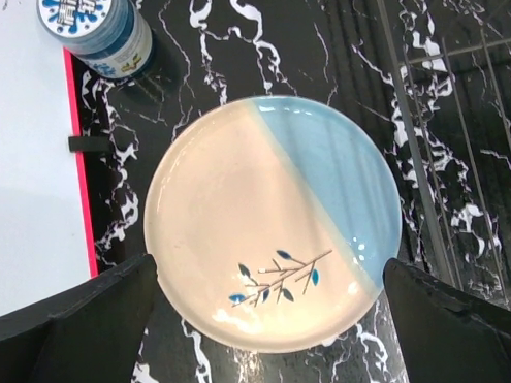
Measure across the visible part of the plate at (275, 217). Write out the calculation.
True size ≈ 20.8 cm
Opposite edges: (231, 103), (316, 344)
Size in the image = √((316 − 231)² + (344 − 103)²) = 256 px
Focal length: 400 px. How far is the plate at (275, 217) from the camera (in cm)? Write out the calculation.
Distance from the camera = focal length × true size / size in the image = 400 × 20.8 / 256 = 32.5 cm
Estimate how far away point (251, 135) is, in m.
0.338
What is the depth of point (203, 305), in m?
0.329
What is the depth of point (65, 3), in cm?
29.8
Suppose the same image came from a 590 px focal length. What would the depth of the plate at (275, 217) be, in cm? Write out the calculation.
Distance from the camera = focal length × true size / size in the image = 590 × 20.8 / 256 = 47.9 cm
